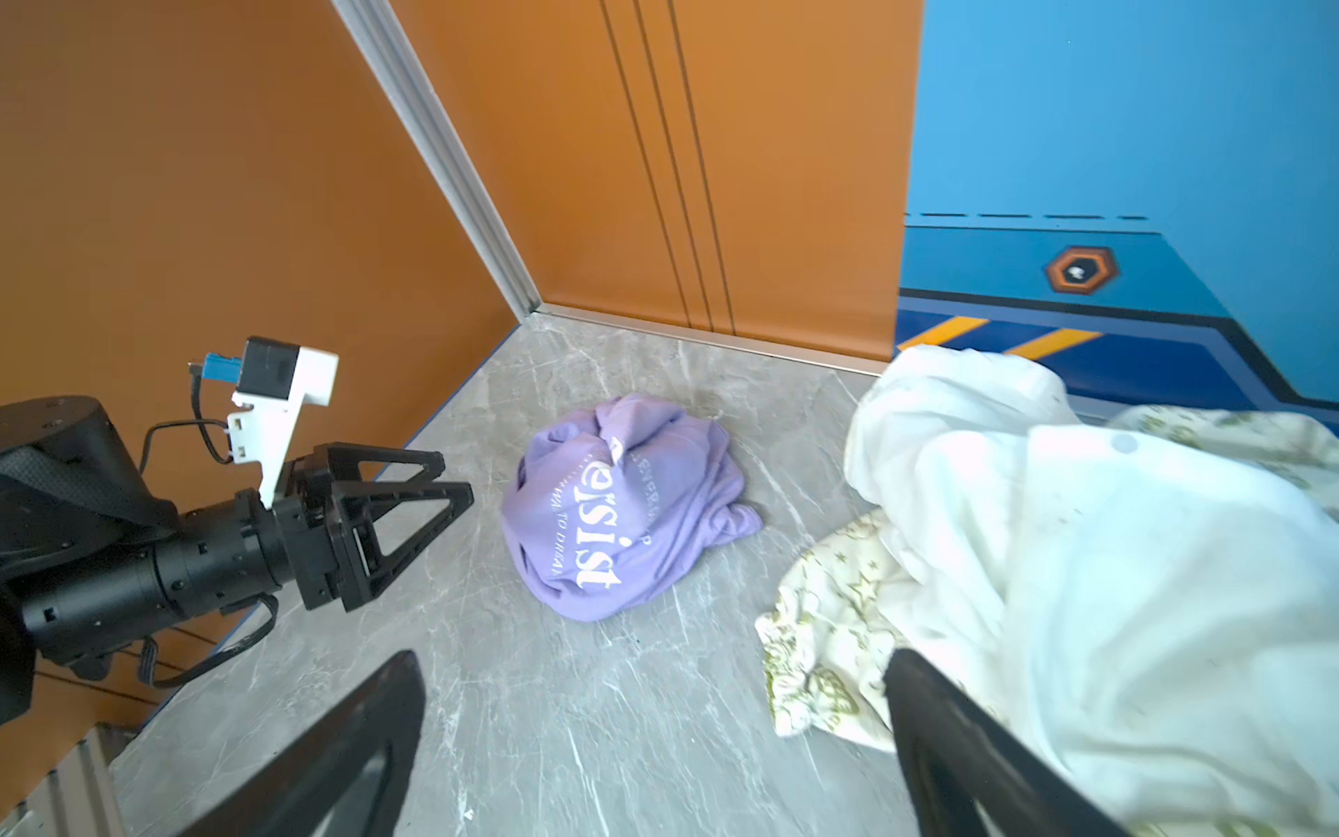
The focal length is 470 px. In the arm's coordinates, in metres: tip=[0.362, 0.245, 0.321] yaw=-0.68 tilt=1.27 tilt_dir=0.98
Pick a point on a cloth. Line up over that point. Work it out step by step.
Cloth: at (621, 498)
Where the gripper would land: (787, 834)
Error right in the picture ≈ -0.081 m
Error up in the picture ≈ 0.184 m
Picture right, in the arm's axes = (cos(yaw), sin(yaw)) = (cos(-0.68), sin(-0.68)) = (0.778, -0.629)
Picture up, in the arm's axes = (-sin(yaw), cos(yaw)) = (0.629, 0.778)
Move = error right × picture right + error up × picture up = -0.081 × (0.778, -0.629) + 0.184 × (0.629, 0.778) = (0.053, 0.194) m
New position = tip + move = (0.362, 0.245) + (0.053, 0.194) = (0.415, 0.439) m
Distance to move = √(0.053² + 0.194²) = 0.201 m
Already lined up (within 0.02 m)? 0.201 ≥ 0.02, so no
